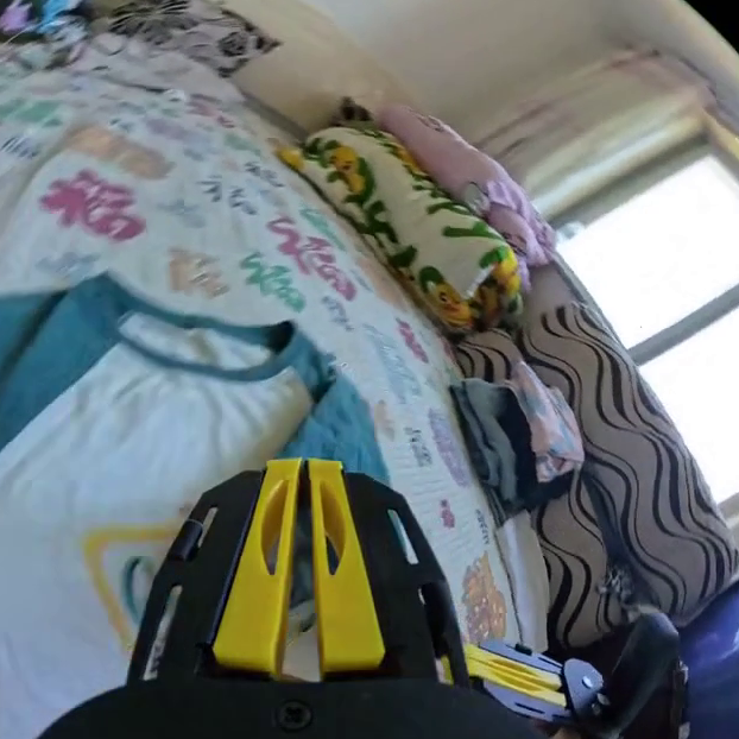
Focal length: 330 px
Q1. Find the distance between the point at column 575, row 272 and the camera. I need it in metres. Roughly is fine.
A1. 1.65 metres

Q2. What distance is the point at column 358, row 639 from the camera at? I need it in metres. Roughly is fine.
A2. 0.05 metres

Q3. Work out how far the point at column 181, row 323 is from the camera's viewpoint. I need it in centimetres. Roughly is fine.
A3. 30 centimetres

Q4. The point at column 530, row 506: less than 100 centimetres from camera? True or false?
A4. True

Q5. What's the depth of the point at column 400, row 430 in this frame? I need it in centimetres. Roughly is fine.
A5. 53 centimetres

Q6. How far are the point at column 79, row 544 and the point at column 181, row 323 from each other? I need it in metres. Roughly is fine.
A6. 0.23 metres

